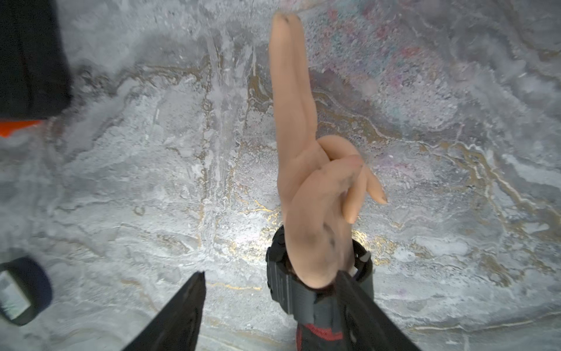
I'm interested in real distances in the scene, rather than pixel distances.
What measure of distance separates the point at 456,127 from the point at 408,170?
4.5 centimetres

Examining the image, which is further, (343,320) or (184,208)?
(184,208)

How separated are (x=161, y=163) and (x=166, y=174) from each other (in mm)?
12

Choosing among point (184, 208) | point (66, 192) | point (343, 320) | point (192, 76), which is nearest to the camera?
point (343, 320)

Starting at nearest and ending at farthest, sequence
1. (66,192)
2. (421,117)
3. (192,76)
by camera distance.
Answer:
(421,117), (192,76), (66,192)

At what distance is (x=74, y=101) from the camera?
0.212 meters

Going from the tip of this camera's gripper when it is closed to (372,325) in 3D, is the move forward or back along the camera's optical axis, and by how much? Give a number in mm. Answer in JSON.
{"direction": "back", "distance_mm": 32}

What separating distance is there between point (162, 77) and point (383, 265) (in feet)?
0.871

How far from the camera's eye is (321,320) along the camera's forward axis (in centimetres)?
11.7

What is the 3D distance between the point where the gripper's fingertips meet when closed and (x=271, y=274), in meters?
0.042

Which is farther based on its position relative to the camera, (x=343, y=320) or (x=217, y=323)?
(x=217, y=323)

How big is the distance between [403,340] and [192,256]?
0.201m

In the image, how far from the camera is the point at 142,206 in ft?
0.704

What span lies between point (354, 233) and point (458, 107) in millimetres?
125

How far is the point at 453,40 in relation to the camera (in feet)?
0.485

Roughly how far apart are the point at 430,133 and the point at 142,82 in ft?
0.871

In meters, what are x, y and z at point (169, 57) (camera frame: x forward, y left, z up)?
(0.187, 0.098, 0.101)

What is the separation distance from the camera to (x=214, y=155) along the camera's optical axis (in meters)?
0.192

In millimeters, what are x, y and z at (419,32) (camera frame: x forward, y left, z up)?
(151, -114, 100)

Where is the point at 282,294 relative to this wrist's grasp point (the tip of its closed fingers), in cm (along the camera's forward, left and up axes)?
(3.1, -0.7, -2.3)

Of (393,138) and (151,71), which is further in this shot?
(151,71)

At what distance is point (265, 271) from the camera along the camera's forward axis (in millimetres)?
199

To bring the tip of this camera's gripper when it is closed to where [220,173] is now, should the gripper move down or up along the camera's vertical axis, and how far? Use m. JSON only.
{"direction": "up", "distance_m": 0.049}

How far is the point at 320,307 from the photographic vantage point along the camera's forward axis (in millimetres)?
114

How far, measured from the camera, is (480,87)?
149mm

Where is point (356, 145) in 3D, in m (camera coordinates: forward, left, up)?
(0.169, -0.073, 0.021)

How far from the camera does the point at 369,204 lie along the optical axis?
6.83 inches
